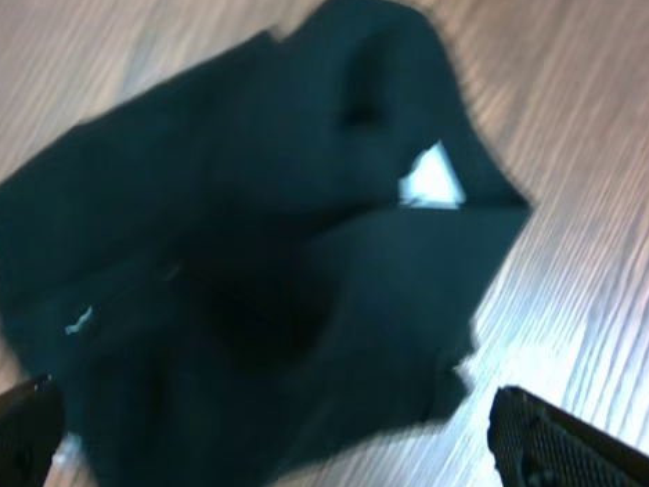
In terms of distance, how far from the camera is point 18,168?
0.716 feet

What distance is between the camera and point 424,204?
244 mm

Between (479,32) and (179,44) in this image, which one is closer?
(179,44)

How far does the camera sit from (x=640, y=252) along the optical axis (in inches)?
10.21

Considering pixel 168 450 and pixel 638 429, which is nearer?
pixel 168 450

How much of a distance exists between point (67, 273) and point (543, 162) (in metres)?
0.259

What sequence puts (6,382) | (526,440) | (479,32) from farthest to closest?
1. (479,32)
2. (6,382)
3. (526,440)

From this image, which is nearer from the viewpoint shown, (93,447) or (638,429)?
(93,447)

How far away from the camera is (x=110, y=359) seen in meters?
0.224

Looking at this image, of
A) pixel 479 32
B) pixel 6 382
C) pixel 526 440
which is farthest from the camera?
pixel 479 32

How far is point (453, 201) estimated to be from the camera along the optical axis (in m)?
0.247

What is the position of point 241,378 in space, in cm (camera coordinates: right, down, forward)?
(-4.3, 7.0, 23.0)

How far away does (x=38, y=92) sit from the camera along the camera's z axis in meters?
0.220

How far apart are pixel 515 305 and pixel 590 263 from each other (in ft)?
0.154

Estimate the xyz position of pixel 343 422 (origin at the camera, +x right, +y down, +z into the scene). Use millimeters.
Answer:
(10, 93, 236)

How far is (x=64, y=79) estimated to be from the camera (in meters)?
0.222

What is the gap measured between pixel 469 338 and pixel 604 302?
0.250ft

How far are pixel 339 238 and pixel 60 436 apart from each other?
16.4cm

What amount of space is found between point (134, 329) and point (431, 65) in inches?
8.26

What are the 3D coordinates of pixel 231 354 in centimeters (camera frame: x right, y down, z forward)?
(-4.9, 5.8, 23.1)

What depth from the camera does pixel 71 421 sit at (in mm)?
220

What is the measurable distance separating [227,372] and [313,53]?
6.79 inches

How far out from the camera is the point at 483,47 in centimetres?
25.0
